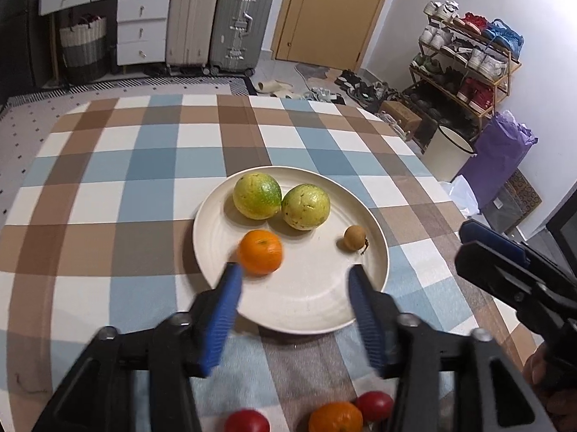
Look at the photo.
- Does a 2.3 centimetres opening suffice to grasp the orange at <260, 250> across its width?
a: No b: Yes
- a
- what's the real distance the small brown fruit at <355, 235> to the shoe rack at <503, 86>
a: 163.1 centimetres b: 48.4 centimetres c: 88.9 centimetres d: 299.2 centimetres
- a
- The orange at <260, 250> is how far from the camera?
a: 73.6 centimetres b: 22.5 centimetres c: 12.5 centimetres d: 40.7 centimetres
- b
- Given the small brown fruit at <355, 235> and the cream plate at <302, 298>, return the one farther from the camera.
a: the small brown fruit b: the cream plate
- a
